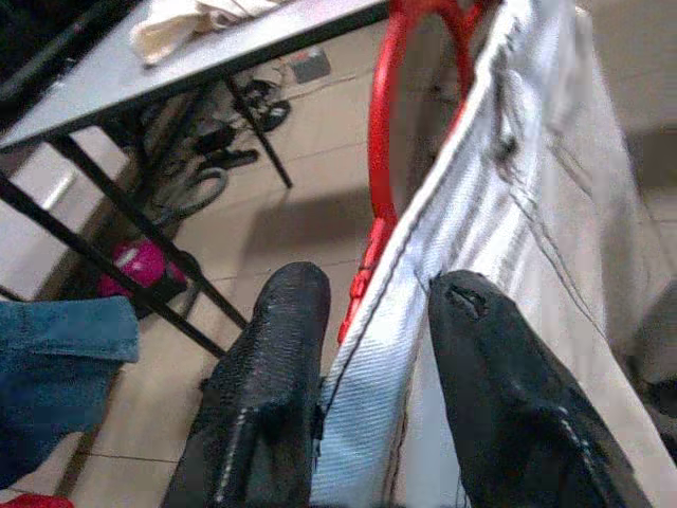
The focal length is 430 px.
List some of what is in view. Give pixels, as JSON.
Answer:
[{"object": "hanger", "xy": [380, 139]}, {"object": "band", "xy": [365, 370]}]

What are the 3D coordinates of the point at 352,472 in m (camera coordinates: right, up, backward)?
(0.001, -0.040, -0.079)

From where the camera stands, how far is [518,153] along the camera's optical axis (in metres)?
0.148

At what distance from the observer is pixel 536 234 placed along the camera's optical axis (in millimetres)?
156

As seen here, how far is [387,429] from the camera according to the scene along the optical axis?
0.274 ft

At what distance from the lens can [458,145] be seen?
4.62 inches

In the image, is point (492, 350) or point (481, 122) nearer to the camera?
point (492, 350)

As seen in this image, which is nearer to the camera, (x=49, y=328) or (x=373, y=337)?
(x=373, y=337)

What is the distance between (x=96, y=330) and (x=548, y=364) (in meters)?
0.618

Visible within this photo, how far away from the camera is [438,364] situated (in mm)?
87

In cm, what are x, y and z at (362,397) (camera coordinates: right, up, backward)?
(0.3, -2.7, -8.1)

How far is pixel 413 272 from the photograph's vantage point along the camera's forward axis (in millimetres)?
96

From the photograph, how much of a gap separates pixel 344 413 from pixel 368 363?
0.034 ft

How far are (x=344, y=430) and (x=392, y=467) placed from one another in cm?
2.0

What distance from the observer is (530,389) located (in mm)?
61

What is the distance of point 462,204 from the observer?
117 mm

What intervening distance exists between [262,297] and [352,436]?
1.21 inches
